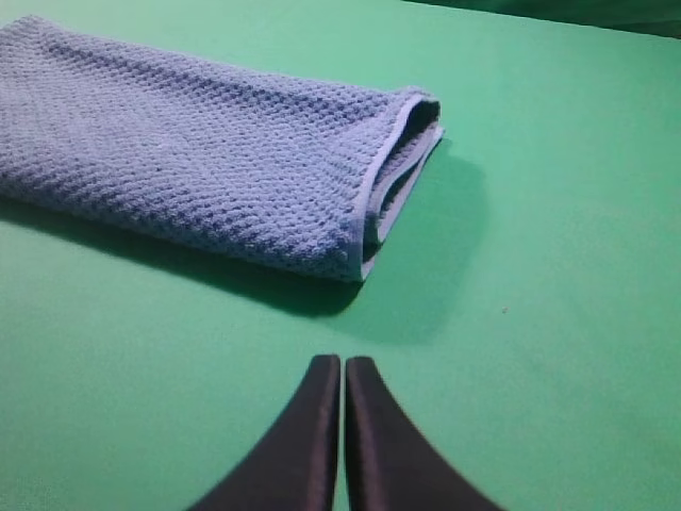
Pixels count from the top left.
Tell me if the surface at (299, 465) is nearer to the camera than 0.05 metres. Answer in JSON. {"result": false}
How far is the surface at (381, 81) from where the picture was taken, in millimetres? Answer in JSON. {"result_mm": 486}
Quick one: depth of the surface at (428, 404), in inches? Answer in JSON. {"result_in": 9.6}
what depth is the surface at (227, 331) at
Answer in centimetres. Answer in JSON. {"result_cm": 27.3}
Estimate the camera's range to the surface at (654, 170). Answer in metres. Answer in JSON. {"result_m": 0.384}
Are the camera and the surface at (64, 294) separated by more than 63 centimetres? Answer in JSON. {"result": false}
